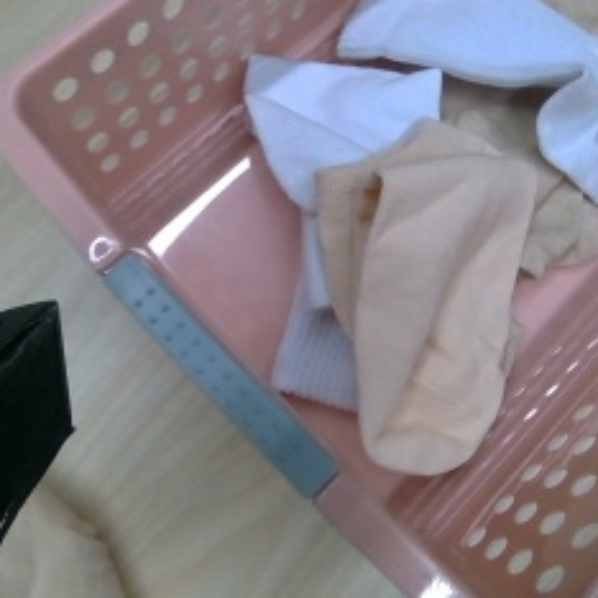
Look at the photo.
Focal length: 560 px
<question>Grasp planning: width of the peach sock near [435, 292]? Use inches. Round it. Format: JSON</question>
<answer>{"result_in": 3}</answer>
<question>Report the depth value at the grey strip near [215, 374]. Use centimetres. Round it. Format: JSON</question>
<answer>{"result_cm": 14}</answer>
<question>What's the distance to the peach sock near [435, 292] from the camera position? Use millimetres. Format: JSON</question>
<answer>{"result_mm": 186}</answer>
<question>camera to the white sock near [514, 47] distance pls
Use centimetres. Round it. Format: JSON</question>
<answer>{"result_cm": 24}</answer>
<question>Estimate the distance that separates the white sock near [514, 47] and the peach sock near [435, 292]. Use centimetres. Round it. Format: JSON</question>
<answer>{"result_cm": 13}</answer>
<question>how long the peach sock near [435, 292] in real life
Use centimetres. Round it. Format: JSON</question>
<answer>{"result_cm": 13}</answer>
